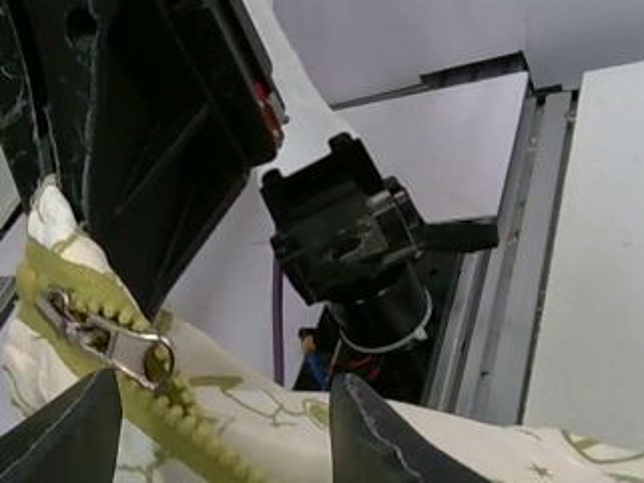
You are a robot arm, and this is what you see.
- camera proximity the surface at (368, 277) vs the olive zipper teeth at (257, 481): olive zipper teeth at (257, 481)
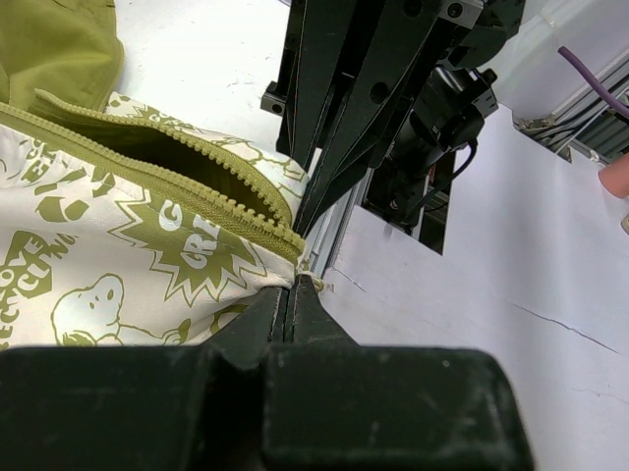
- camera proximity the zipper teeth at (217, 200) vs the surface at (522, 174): zipper teeth at (217, 200)
